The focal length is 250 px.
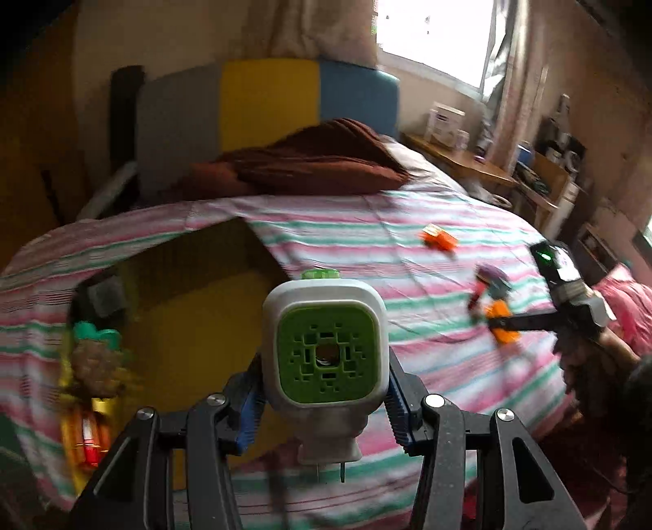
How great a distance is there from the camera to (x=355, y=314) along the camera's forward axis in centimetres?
8.9

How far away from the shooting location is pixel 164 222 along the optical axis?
1.282 feet

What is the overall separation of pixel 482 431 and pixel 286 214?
42.6 cm

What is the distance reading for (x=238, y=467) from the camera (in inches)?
6.41

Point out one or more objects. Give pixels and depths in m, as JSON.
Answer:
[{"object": "brown blanket", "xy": [318, 167], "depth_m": 0.470}, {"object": "open cardboard box", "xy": [196, 310], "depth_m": 0.273}]

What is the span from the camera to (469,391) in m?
0.231

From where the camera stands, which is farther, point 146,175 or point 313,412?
point 146,175

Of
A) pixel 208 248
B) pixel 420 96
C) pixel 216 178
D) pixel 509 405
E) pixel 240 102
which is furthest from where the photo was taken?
pixel 420 96

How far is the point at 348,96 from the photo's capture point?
803mm

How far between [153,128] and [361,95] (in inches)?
33.59

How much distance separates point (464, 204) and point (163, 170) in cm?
108.3

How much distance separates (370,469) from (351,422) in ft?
0.450

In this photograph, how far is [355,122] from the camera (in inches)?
23.30

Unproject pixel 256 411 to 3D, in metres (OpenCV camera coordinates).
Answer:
(-0.025, 0.048, 0.084)

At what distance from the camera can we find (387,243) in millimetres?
413

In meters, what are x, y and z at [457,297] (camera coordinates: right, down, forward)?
(0.205, 0.018, 0.344)

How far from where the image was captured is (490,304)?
1.123ft

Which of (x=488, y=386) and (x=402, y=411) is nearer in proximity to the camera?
(x=402, y=411)
